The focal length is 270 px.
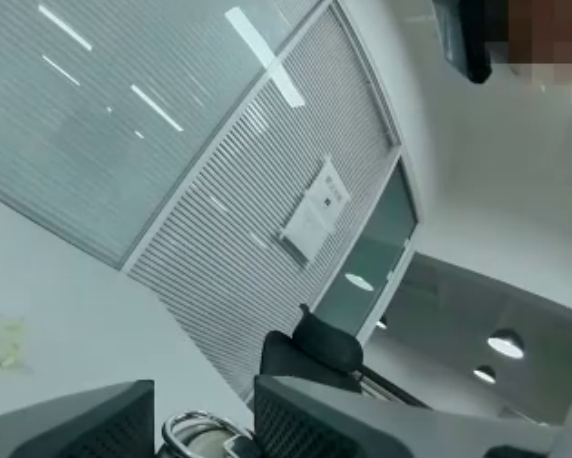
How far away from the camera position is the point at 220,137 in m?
0.94

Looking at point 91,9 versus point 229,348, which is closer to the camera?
point 91,9

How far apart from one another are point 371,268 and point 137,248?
1.73 metres

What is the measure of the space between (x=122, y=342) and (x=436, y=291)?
4.26 meters

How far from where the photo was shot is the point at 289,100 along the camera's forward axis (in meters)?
1.15

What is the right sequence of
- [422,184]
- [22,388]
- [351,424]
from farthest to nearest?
[422,184]
[22,388]
[351,424]

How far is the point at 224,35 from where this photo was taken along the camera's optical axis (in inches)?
34.37

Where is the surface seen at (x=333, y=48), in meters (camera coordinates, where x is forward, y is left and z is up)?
(1.297, -0.275, 0.895)

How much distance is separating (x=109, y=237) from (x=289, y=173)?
79.9cm

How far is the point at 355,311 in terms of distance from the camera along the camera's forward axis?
209.6 centimetres

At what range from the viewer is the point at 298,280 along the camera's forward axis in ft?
4.76

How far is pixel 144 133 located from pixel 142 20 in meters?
0.36

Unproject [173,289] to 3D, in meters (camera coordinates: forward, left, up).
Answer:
(0.936, 0.409, -0.227)

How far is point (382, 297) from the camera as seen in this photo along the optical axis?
2.33 metres

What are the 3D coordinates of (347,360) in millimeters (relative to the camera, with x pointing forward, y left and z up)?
(932, -234, -454)

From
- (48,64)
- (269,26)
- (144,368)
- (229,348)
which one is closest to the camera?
(144,368)

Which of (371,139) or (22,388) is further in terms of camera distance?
(371,139)

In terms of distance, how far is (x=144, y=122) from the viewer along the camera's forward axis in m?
0.74

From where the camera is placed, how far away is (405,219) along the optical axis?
2343 millimetres

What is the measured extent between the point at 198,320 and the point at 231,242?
1.168 ft

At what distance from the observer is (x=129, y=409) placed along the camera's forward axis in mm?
63

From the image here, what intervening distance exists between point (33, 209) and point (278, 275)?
3.483ft

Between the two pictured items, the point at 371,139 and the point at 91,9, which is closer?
the point at 91,9
